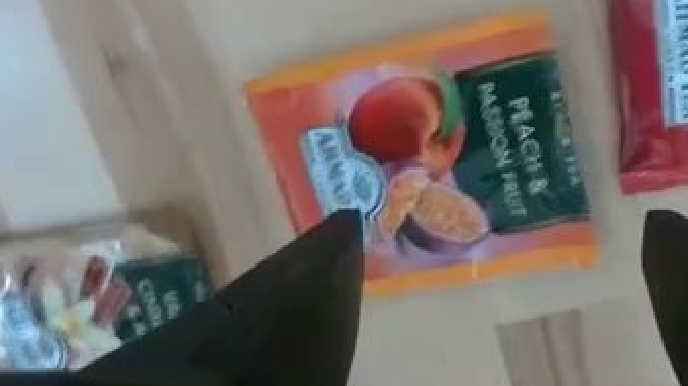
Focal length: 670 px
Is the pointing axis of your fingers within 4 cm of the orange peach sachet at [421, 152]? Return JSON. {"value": true}
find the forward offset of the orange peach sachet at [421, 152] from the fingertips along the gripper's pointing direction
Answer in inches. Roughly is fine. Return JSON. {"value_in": 2}
